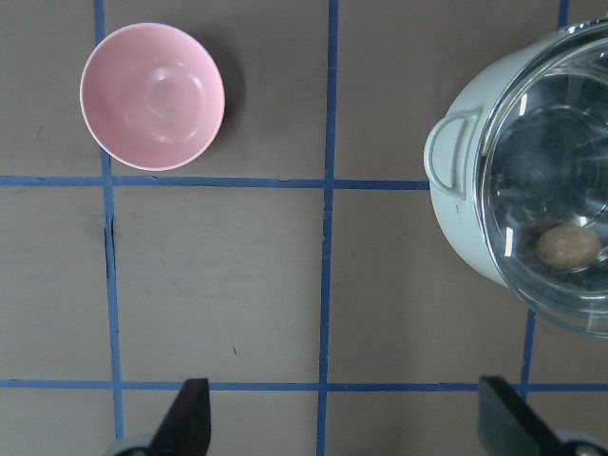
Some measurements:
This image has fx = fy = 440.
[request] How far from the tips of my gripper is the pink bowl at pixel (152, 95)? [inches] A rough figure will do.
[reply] 16 inches
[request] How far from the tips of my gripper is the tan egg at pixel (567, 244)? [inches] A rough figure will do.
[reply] 14 inches
